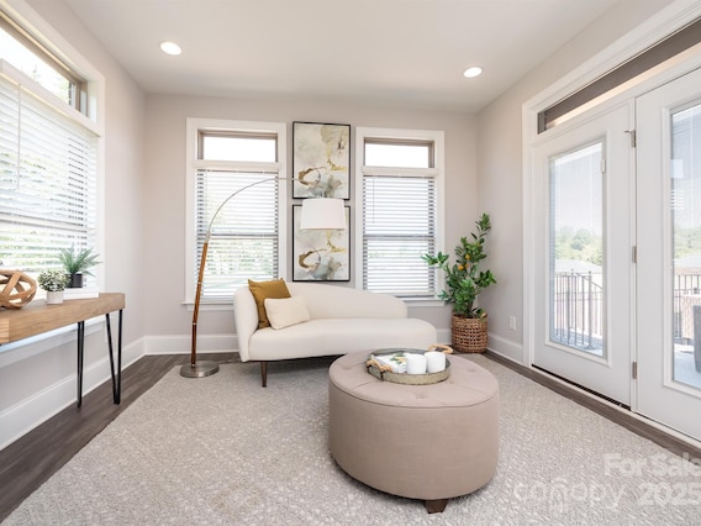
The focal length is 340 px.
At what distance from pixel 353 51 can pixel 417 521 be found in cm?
318

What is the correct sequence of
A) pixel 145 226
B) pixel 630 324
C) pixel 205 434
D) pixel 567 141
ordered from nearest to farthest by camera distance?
pixel 205 434, pixel 630 324, pixel 567 141, pixel 145 226

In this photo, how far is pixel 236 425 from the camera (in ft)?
6.54

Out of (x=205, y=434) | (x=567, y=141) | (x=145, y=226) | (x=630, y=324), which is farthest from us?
(x=145, y=226)

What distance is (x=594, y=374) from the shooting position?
257 centimetres

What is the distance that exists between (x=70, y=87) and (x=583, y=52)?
3877 millimetres

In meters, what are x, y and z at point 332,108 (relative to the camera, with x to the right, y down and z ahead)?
(-0.21, -1.73, 3.78)

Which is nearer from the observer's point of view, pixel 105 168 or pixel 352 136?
pixel 105 168

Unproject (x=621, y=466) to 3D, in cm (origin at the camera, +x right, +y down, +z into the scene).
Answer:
(128, 96, 166)

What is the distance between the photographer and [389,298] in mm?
3496

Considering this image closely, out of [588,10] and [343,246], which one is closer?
[588,10]

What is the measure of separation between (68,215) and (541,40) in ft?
12.5

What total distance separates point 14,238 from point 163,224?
5.42 feet

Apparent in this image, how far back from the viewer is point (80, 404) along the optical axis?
2.23 m

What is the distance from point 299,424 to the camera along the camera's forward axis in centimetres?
202

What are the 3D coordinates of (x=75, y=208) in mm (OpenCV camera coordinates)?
(-2014, -402, 2396)

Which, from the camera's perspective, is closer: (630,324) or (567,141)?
(630,324)

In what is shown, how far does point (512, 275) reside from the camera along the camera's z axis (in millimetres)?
3450

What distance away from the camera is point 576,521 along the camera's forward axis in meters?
1.31

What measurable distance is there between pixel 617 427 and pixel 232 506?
215cm

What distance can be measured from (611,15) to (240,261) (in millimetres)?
3659

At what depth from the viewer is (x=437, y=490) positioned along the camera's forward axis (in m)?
1.33

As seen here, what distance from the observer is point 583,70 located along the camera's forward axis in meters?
2.64
